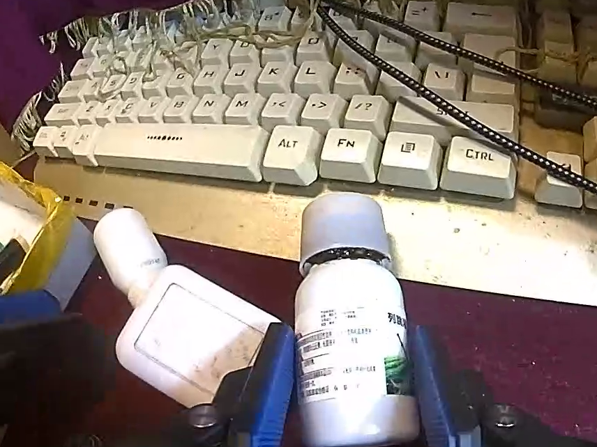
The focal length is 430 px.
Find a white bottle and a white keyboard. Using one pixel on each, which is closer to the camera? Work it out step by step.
White bottle: at (351, 321), depth ~ 11.2 cm
White keyboard: at (231, 120), depth ~ 18.1 cm
Depths: 11.2 < 18.1
Answer: white bottle
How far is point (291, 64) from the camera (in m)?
0.187
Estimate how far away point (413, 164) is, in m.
0.148
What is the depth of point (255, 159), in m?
0.170
